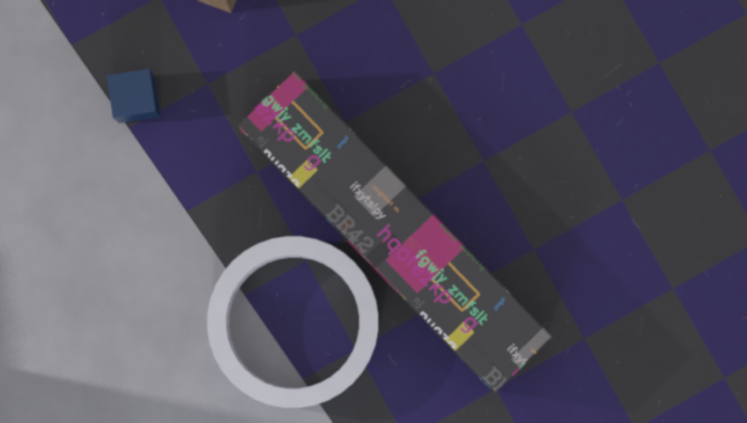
Tell me the distance from the viewpoint to the cube near (133, 96).
1. 3944 millimetres
2. 1992 millimetres
3. 7812 millimetres
4. 1006 millimetres
4. 1006 millimetres
what depth is the box near (394, 232) at
1. 987 millimetres
2. 1748 millimetres
1. 987 millimetres
How far away from the viewer does the spot at (722, 10) sit?
1. 2175 millimetres
2. 493 millimetres
3. 1036 millimetres
4. 4567 millimetres
3. 1036 millimetres
Where along the depth axis is the spot at (422, 297), counting from the camera?
1. 984 millimetres
2. 372 millimetres
3. 605 millimetres
4. 1599 millimetres
1. 984 millimetres
